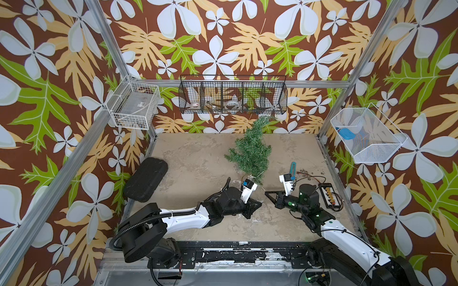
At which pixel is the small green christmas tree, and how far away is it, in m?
(251, 153), 0.790 m
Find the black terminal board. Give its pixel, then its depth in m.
(329, 196), 0.928 m
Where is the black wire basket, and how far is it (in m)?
(228, 94), 0.987 m
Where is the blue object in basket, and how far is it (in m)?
(347, 134), 0.874 m
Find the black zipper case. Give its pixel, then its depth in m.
(148, 174), 0.956 m
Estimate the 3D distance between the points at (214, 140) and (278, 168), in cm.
46.9
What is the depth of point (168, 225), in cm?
46.1
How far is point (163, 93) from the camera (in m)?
1.016
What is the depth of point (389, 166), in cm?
72.8
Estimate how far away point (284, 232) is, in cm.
83.4
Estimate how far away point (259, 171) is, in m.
0.823
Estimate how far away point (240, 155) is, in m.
0.841
